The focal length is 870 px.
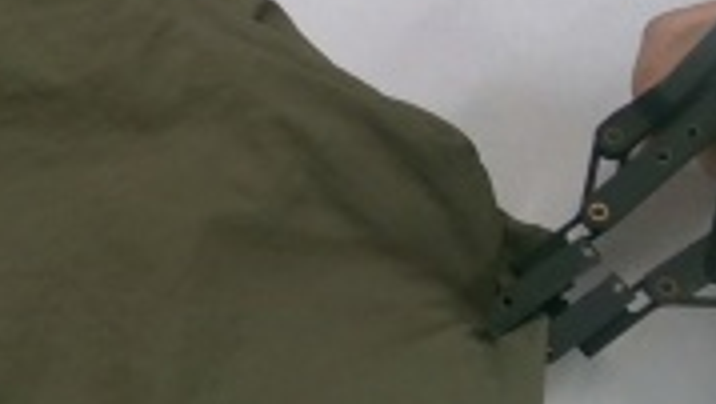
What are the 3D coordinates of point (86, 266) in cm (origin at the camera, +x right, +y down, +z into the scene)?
(-7.3, 1.8, 22.9)

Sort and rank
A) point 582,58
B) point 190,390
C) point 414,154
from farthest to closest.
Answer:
point 582,58, point 414,154, point 190,390

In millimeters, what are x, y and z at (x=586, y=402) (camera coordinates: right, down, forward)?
(66, 59, 287)

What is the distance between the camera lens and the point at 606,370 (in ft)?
0.971

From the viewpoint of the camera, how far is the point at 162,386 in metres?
0.216

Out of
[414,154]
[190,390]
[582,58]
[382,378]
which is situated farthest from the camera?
[582,58]

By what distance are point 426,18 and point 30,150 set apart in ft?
0.624

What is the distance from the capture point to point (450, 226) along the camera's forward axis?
27.1cm

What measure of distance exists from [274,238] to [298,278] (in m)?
0.013

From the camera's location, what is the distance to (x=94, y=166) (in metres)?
0.243

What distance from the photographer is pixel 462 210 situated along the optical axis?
0.895 ft

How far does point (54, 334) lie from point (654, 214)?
221 mm

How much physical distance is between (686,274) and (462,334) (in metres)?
0.065

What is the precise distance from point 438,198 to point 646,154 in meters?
0.059

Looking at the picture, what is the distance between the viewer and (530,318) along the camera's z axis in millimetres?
266

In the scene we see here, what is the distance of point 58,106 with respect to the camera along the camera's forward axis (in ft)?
0.800

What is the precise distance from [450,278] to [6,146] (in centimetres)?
13.5

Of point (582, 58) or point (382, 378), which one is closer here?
point (382, 378)

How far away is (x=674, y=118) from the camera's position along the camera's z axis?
266 mm

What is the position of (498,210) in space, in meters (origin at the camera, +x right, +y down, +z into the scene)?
(0.041, 0.002, 0.281)

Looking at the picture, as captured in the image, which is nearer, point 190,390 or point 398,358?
point 190,390

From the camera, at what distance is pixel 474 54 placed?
366mm
